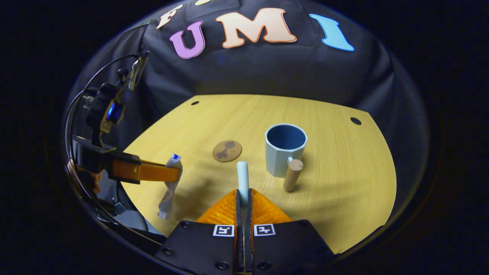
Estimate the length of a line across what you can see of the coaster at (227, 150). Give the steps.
Physical span ~ 7.5 cm
Edge pixels: (212, 151), (241, 151)
Span in pixels = 241 - 212 = 29 px
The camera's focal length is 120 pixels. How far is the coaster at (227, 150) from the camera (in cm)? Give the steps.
Depth = focal length * physical span / span in pixels = 120 * 7.5 / 29 = 31.0 cm
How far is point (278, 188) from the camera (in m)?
0.204
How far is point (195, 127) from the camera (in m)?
0.430
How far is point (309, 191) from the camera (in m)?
0.183
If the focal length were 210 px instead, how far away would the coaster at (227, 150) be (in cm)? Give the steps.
Depth = focal length * physical span / span in pixels = 210 * 7.5 / 29 = 54.3 cm
